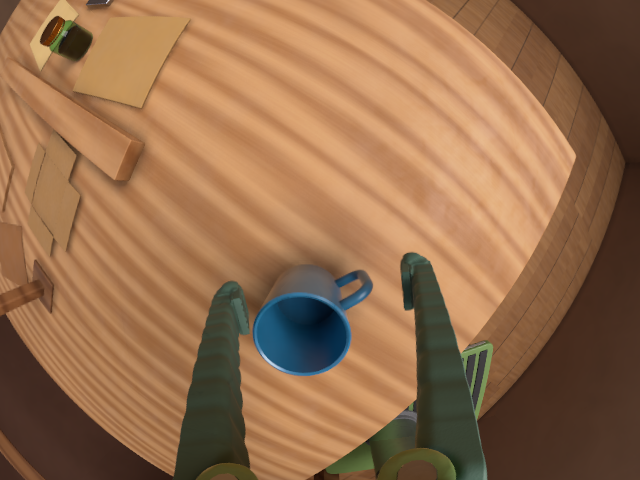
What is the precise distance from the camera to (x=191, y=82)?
0.277 metres

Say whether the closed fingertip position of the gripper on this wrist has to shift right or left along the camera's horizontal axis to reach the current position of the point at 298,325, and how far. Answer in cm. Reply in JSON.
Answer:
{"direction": "left", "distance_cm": 3.0}

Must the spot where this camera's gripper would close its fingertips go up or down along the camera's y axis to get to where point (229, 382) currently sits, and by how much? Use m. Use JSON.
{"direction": "down", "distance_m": 0.019}

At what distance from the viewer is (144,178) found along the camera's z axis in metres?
0.299

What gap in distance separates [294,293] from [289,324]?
0.118m

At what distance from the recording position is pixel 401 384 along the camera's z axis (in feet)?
1.153

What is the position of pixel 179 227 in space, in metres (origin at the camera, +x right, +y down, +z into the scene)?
(-0.187, -0.017, 0.310)

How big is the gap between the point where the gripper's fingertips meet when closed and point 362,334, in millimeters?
146

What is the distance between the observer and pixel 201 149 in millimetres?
294

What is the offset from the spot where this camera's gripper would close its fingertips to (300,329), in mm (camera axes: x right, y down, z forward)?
(-27, 68, 82)

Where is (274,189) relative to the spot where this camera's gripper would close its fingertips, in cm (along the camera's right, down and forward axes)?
(-5.7, -10.4, 7.3)

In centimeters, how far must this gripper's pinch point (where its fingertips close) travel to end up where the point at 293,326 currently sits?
11.2

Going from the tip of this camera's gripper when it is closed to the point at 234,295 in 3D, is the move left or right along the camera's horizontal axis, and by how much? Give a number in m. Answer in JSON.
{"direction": "left", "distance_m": 0.071}

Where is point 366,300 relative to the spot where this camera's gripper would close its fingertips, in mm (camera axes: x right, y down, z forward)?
(58, 35, 97)

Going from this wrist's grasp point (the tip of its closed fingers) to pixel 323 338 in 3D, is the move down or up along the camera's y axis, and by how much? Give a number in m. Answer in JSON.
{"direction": "down", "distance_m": 0.069}

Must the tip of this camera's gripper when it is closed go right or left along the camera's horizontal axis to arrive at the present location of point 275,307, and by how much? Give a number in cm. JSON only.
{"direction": "left", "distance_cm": 5.7}

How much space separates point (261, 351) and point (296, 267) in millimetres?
110

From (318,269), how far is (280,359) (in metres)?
0.111

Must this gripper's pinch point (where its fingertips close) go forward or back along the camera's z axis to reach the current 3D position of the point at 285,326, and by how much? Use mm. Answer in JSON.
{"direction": "forward", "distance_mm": 73}

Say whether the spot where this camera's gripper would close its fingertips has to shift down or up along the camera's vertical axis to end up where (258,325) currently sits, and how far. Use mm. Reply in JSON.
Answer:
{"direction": "down", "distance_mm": 35}
